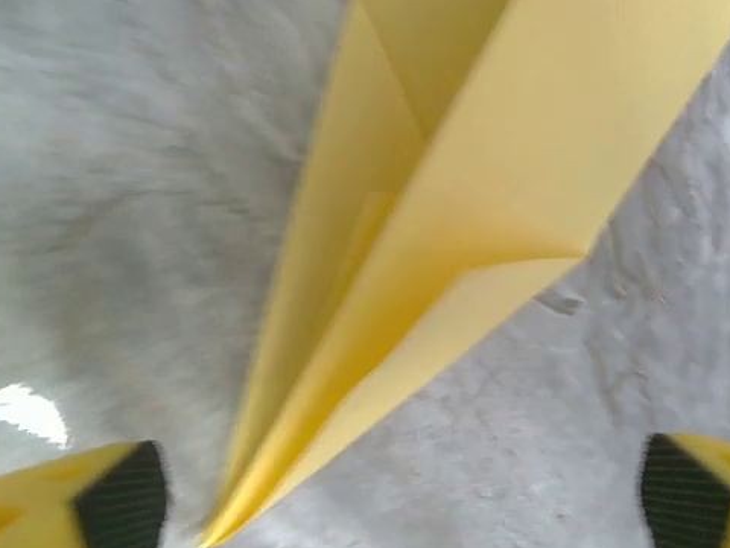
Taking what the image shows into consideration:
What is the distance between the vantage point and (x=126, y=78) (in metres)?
0.105

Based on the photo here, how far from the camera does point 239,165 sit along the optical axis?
0.392 ft

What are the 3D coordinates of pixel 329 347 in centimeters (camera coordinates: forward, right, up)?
(12.4, -0.7, -1.5)

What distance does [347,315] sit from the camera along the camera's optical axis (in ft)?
0.398

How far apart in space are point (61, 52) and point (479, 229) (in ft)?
0.284

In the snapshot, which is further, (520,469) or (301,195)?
(520,469)

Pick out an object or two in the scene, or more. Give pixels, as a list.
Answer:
- paper plane (517, 166)

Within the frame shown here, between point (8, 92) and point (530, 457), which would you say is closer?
point (8, 92)

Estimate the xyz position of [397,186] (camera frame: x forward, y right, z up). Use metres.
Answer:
(0.134, 0.007, 0.020)

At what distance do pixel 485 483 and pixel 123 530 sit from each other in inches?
5.14

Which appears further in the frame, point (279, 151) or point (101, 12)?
point (279, 151)

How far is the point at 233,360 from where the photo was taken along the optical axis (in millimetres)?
134

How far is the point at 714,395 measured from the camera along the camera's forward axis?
0.245 metres

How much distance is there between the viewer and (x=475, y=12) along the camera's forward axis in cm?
11.7

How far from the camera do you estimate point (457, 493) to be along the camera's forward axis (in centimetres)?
18.5

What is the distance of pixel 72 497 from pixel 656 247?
182 millimetres

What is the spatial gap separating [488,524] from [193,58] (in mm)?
168

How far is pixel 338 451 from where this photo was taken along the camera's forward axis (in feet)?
0.480
